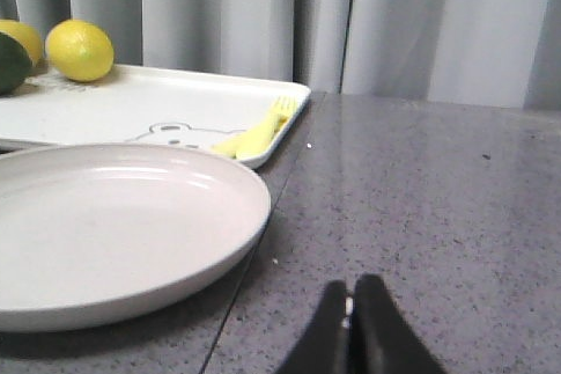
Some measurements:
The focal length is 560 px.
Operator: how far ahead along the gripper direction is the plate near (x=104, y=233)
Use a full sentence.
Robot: Depth-wise, along the approach, the plate near (x=104, y=233) lies in front of the fingers by 20.6 cm.
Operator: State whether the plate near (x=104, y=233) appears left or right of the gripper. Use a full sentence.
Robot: The lateral correction needed for the plate near (x=104, y=233) is to the left.
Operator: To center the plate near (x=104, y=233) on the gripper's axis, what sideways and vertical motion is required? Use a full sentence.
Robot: The sideways and vertical offset from the gripper's axis to the plate near (x=104, y=233) is 14.7 cm left and 8.5 cm down.
